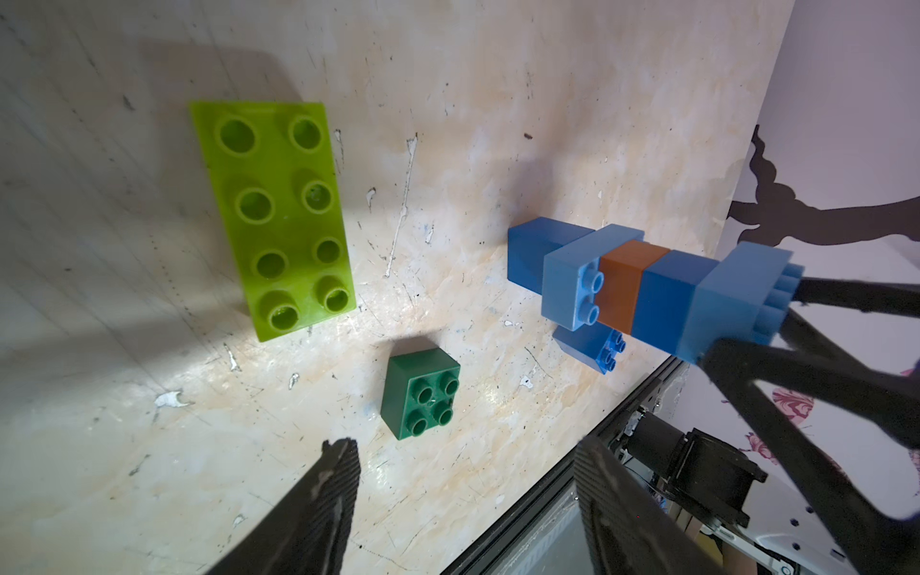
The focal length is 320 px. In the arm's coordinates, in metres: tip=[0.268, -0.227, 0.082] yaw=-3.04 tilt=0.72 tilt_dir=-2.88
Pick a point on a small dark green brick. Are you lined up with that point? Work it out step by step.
Small dark green brick: pixel (421, 394)
Going straight down, the gripper lands at: (361, 350)
Offset right in the image ≈ 0.019 m
Offset up in the image ≈ -0.022 m
Image right, in the arm's axes = (cos(yaw), sin(yaw)) = (cos(-3.04), sin(-3.04)) = (-0.995, -0.101)
Image up, in the arm's axes = (-sin(yaw), cos(yaw)) = (0.101, -0.995)
Move = offset right × image right + offset up × image up = 0.019 × (-0.995, -0.101) + (-0.022) × (0.101, -0.995) = (-0.021, 0.020) m
Target = tip + move = (0.268, -0.227) + (-0.021, 0.020) = (0.247, -0.207) m
Length of the move = √((-0.021)² + 0.020²) = 0.029 m
Lined up (within 0.02 m)? 0.029 ≥ 0.02, so no
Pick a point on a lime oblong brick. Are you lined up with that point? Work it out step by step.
Lime oblong brick: pixel (277, 214)
Going straight down, the gripper lands at: (361, 350)
Offset right in the image ≈ -0.027 m
Offset up in the image ≈ 0.064 m
Image right, in the arm's axes = (cos(yaw), sin(yaw)) = (cos(-3.04), sin(-3.04)) = (-0.995, -0.101)
Image up, in the arm's axes = (-sin(yaw), cos(yaw)) = (0.101, -0.995)
Move = offset right × image right + offset up × image up = -0.027 × (-0.995, -0.101) + 0.064 × (0.101, -0.995) = (0.033, -0.061) m
Target = tip + move = (0.268, -0.227) + (0.033, -0.061) = (0.301, -0.288) m
Length of the move = √(0.033² + (-0.061)²) = 0.069 m
Lined up (within 0.02 m)? 0.069 ≥ 0.02, so no
